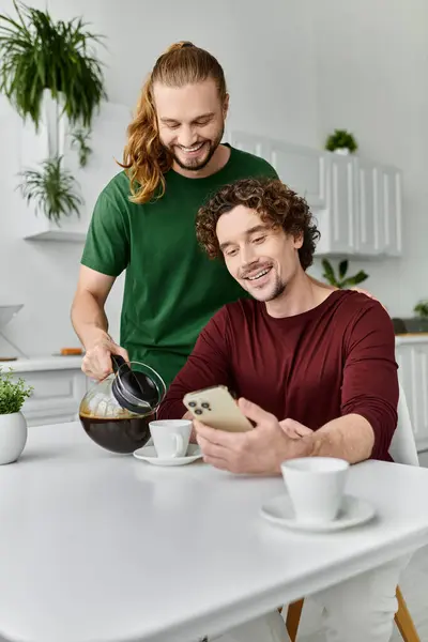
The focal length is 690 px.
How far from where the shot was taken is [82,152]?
347 centimetres

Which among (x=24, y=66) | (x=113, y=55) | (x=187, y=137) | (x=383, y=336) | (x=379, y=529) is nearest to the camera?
(x=379, y=529)

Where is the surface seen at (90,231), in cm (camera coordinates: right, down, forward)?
(-35, -25, 194)

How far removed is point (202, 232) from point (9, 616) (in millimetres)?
1171

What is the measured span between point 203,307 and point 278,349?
0.47 meters

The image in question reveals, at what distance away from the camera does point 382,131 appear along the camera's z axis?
5609 mm

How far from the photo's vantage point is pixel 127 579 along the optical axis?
0.65 meters

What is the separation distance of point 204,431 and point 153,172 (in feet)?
3.36

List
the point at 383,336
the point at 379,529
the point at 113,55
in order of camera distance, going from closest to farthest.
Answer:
the point at 379,529 → the point at 383,336 → the point at 113,55

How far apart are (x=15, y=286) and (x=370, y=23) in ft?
12.3

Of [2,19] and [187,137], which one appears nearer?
[187,137]

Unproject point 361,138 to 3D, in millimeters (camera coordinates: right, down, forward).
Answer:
(1178, -1460, 5484)

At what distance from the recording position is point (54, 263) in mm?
3812

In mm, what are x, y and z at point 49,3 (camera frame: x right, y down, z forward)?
(-919, -1774, 3832)

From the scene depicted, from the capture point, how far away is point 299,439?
103cm

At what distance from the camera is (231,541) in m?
0.75

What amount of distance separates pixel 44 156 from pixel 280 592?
314 cm

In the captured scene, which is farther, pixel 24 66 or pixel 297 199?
pixel 24 66

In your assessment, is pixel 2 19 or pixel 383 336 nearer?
pixel 383 336

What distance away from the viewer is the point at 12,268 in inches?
145

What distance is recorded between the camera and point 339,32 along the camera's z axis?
541cm

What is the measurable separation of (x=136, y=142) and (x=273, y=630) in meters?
1.22

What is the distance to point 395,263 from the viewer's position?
5598mm
